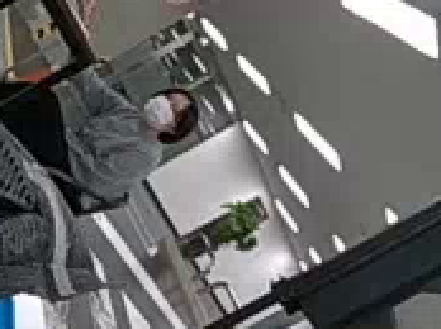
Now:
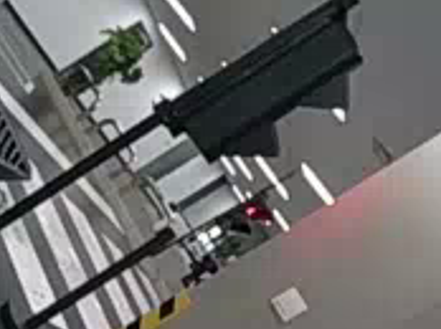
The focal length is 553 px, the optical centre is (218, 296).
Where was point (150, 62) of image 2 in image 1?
[264, 231]
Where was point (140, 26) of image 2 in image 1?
[258, 201]
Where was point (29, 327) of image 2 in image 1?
out of view
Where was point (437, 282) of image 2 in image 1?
out of view
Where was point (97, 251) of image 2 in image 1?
out of view
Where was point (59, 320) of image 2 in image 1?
out of view
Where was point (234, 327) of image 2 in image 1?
out of view
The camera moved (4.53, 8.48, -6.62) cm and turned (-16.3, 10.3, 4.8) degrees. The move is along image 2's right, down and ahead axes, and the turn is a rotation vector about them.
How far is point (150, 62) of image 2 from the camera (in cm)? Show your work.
Same point in image 1: (264, 231)
Lens distortion: small
With the camera's turn undone = (264, 231) rotated by (16.3, -10.3, -4.8) degrees = (150, 61)
Parallax in y = 61 - 62 = -1 px, too small to triangulate
Estimated depth ≈ 897.4 cm
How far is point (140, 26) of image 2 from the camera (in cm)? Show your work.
Same point in image 1: (258, 201)
Lens distortion: small
With the camera's turn undone = (258, 201) rotated by (16.3, -10.3, -4.8) degrees = (141, 26)
Parallax in x = 141 - 140 = 1 px, too small to triangulate
Estimated depth ≈ 872.1 cm
